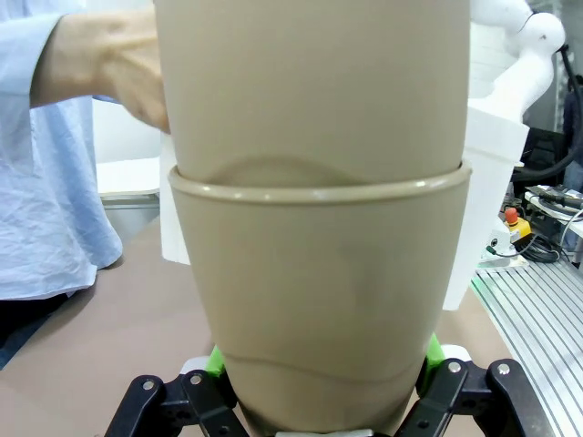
Need depth of the point at (424, 191) from the camera. Report lengths in m. Tell me briefly.
Answer: It's 0.060 metres away.
Estimate the distance between the camera and the cups seen at (318, 273). Report lengths in m. Tell me briefly.
Answer: I'd say 0.064 metres.
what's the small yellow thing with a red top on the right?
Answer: It looks like an emergency stop button.
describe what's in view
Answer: A black gripper with green-tipped fingers is around two stacked beige cups over a brown tabletop, with a person in a light blue shirt on the left and a white robot arm in the background.
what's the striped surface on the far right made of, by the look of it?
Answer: Silvery metal, probably aluminum
